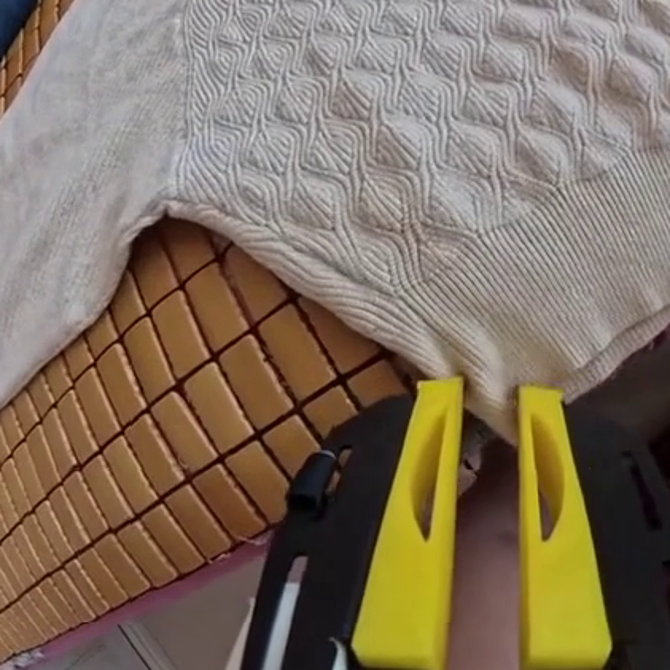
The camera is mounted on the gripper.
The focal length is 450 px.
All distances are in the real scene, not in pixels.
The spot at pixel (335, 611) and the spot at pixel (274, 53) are 8.6 inches apart.
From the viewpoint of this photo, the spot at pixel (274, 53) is 7.7 inches away.
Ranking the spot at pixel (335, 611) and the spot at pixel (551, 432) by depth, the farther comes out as the spot at pixel (551, 432).
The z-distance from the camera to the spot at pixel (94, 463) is 9.2 inches.
